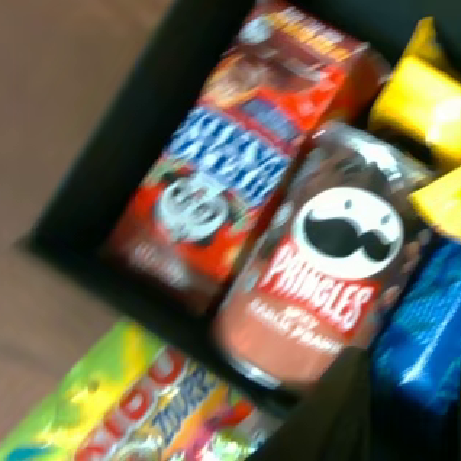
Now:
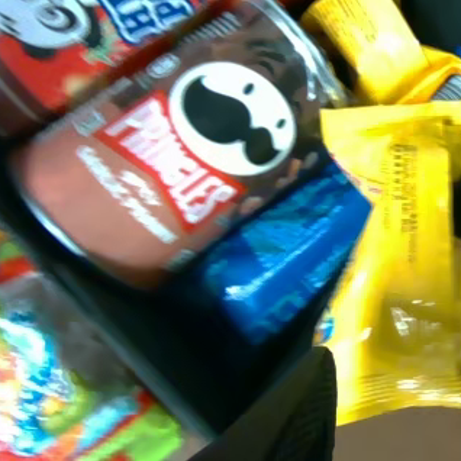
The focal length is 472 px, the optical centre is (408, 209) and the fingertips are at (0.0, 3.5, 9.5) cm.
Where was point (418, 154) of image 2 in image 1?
out of view
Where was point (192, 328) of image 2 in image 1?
[385, 417]
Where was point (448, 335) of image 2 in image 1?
out of view
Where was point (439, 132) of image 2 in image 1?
out of view
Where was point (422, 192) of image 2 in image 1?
out of view
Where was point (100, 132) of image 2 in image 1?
[258, 285]
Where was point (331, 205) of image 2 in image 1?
[459, 267]
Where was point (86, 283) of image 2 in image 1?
[286, 406]
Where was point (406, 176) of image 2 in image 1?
out of view
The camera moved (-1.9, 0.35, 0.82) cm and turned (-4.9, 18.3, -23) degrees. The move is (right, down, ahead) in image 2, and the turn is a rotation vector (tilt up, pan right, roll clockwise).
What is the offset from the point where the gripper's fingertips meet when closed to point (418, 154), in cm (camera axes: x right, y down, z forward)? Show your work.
Match in image 1: out of view, so can't triangulate
Depth ≈ 14.7 cm
Right of the camera = (x - centre x) * depth / focal length = (418 - 408) * 14.7 / 472 = 0.3 cm
Down from the camera = (y - centre y) * depth / focal length = (154 - 209) * 14.7 / 472 = -1.7 cm
Offset = (right, down, depth) - fingertips = (0.3, -1.7, 14.7) - (0.0, 3.5, 9.5) = (0.3, -5.2, 5.2) cm
Between the fingers? no
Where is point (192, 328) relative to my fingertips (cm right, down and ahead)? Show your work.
Match in image 1: (385, 417)
Lens distortion: small
Without the rotation = (385, 417) rotated by (4.9, -18.3, 23) degrees = (154, 331)
Disparity in x = 154 - 192 = -38 px
Pixels from centre = 154 - 408 = -254 px
Depth = (focal length * move right - pixels from centre * move ahead) / disparity = (472 * (-1.9) - (-254) * 0.82) / (-38) = (-896.8 - (-208.28)) / (-38) = -688.52 / (-38) = 18.1 cm
Right of the camera = (x - centre x) * depth / focal length = (192 - 408) * 18.1 / 472 = -8.3 cm
Down from the camera = (y - centre y) * depth / focal length = (328 - 209) * 18.1 / 472 = 4.6 cm
Offset = (right, down, depth) - fingertips = (-8.3, 4.6, 18.1) - (0.0, 3.5, 9.5) = (-8.3, 1.1, 8.6) cm
Between the fingers? no
